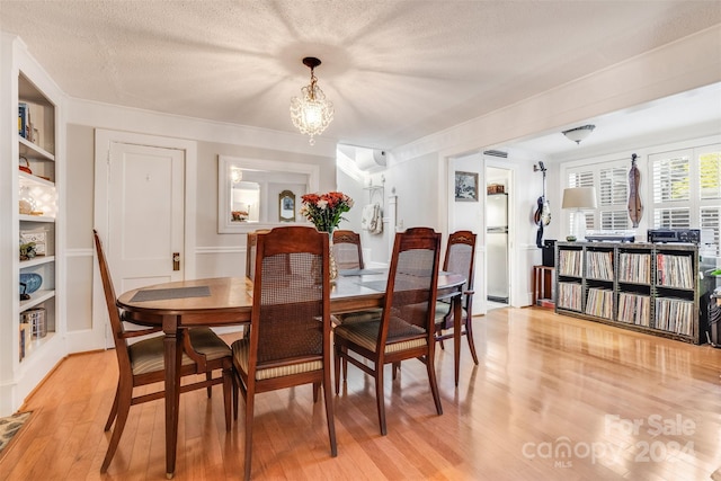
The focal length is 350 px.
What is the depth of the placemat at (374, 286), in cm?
235.4
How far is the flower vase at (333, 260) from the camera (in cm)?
253.9
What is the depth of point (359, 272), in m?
3.023
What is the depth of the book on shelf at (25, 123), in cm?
262.5
